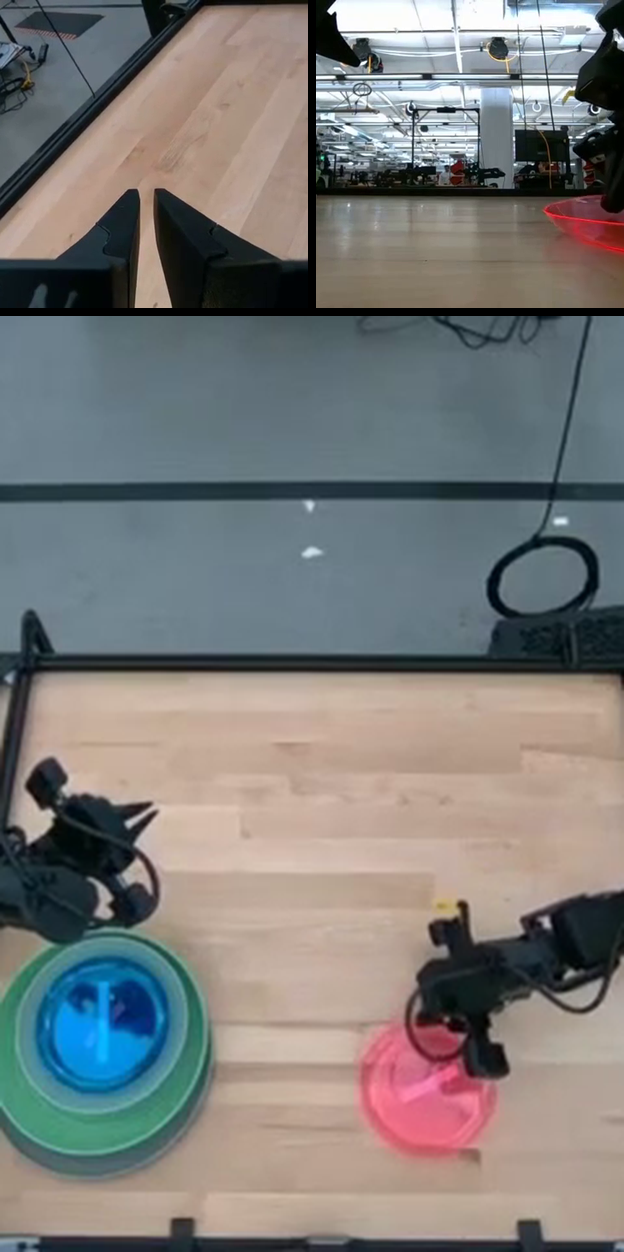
What distance separates pixel <267, 122> from the camera? It's roughly 16.1 in from the lens.
Estimate, in the real 3D scene, the distance from pixel <201, 36> to pixel <74, 55>. Approximately 91.9 in.
Quick sanity check: the black frame rail at <55, 146> more than 10 in out from the camera? yes
For this image, is pixel <158, 180> less than 30 in away from the camera? yes
So which is further, pixel <276, 70> or pixel <201, 36>? Pixel <201, 36> sits farther back.
how far is it pixel <158, 180> to the black frame rail at <55, 146> They're about 7.6 in apart.
Determine the distance from pixel <7, 164> to pixel <276, 70>. Just about 71.8 in.
Depth estimate for pixel <74, 55>, please. The depth is 104.0 in.
